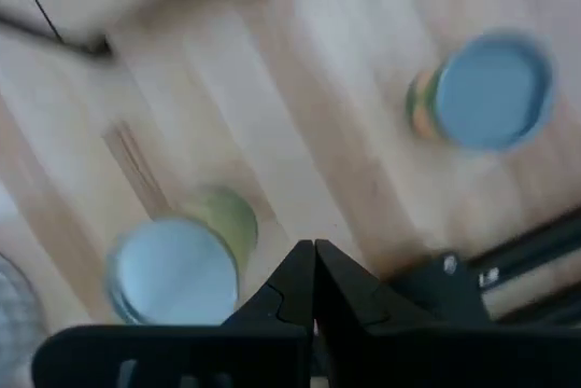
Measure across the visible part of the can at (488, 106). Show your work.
Actual size ≈ 6.0 cm
Edges: (456, 52), (512, 146)
Size in pixels = √((512 - 456)² + (146 - 52)²) = 109 px
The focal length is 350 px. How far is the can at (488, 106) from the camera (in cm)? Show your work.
Distance = focal length × actual size / size in pixels = 350 × 6.0 / 109 = 19.3 cm
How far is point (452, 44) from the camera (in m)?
0.229
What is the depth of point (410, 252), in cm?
25.8
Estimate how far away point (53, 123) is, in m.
0.254
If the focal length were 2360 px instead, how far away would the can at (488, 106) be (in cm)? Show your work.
Distance = focal length × actual size / size in pixels = 2360 × 6.0 / 109 = 129.9 cm
